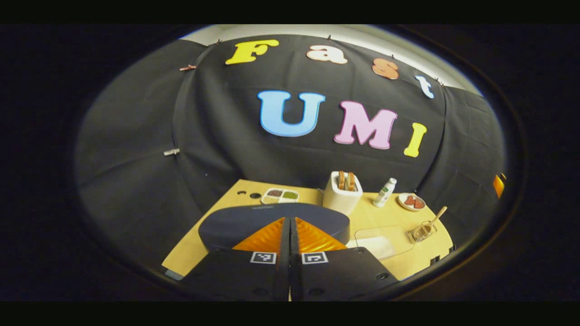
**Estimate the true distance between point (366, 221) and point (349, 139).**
Taking depth into account, point (366, 221) and point (349, 139) are 19.5 inches apart.

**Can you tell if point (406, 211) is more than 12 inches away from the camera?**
yes

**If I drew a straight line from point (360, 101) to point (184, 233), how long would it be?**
The straight-line distance between point (360, 101) and point (184, 233) is 66.7 inches.

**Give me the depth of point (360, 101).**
The estimated depth of point (360, 101) from the camera is 25.4 inches.

